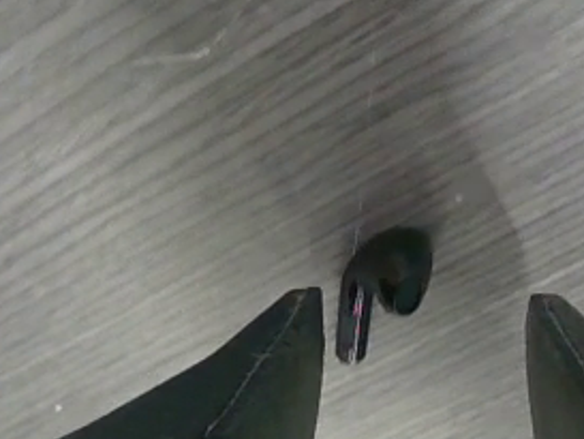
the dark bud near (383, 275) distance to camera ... 15.0 centimeters
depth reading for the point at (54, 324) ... 17.0 centimeters
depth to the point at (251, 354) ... 11.2 centimeters
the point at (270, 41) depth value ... 13.9 centimeters
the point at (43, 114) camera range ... 14.9 centimeters
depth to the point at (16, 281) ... 16.6 centimeters
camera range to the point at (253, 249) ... 15.8 centimeters
